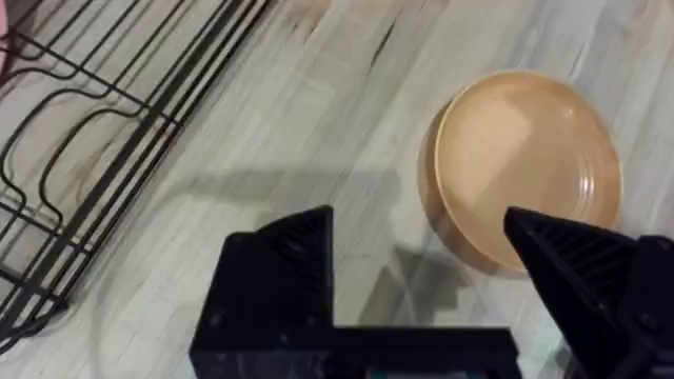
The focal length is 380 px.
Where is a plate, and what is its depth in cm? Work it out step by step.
Pixel: (522, 158)
Endpoints: (427, 217), (604, 122)
Size in the image = sqrt((604 - 427)^2 + (217 - 122)^2) = 201 px
Physical size ≈ 18.7 cm
Distance = focal length * physical size / size in the image = 380 * 18.7 / 201 = 35.4 cm
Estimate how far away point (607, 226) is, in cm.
33.7
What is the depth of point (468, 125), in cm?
34.7
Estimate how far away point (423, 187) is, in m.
0.33
